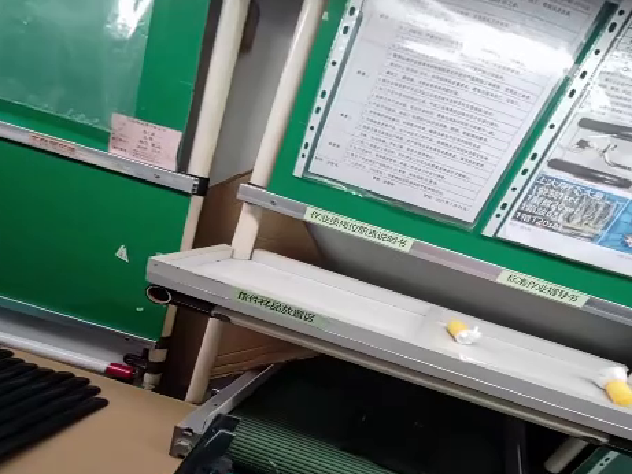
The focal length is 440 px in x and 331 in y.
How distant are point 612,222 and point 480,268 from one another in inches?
5.97

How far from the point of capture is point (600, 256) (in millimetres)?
458

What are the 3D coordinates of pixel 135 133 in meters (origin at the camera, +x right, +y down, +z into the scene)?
(-0.220, -0.161, 0.655)

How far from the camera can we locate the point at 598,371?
0.442m

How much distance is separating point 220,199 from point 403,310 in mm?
347

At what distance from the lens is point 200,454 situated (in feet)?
0.711

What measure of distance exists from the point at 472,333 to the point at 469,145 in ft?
0.893

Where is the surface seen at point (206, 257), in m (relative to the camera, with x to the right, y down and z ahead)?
(-0.136, 0.037, 0.589)

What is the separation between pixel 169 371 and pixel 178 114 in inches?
21.15

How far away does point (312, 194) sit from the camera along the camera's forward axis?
0.566 metres

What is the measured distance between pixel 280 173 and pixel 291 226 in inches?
4.34

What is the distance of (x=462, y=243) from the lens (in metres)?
0.515

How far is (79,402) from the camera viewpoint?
2.207 ft

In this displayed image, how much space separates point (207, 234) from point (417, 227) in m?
0.336

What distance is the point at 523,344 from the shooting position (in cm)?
50.8

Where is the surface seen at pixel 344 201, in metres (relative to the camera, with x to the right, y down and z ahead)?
(0.036, -0.052, 0.553)

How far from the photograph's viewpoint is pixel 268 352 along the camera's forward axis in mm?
708

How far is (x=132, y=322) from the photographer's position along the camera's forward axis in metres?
0.734
